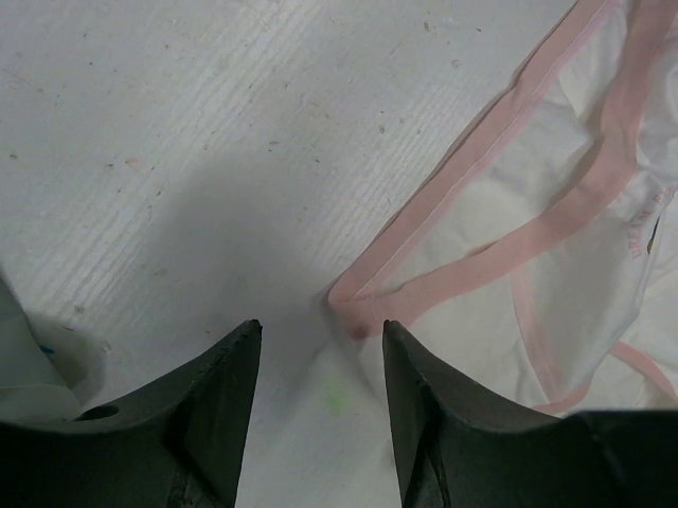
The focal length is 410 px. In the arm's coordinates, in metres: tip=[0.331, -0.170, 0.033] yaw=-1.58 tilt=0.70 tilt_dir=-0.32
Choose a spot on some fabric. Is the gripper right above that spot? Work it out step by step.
Fabric: at (519, 265)
Spot straight below the gripper: (310, 306)
Offset right in the picture ≈ 0.100 m
Offset up in the picture ≈ 0.013 m
Picture right, in the arm's axes = (cos(yaw), sin(yaw)) = (cos(-1.58), sin(-1.58)) = (-0.009, -1.000)
Picture up, in the arm's axes = (-sin(yaw), cos(yaw)) = (1.000, -0.009)
Move = offset right × picture right + offset up × picture up = 0.100 × (-0.009, -1.000) + 0.013 × (1.000, -0.009) = (0.012, -0.100) m
New position = tip + move = (0.331, -0.170) + (0.012, -0.100) = (0.343, -0.270) m
Length of the move = √(0.012² + (-0.100)²) = 0.101 m
Lined up (within 0.02 m)? 0.101 ≥ 0.02, so no
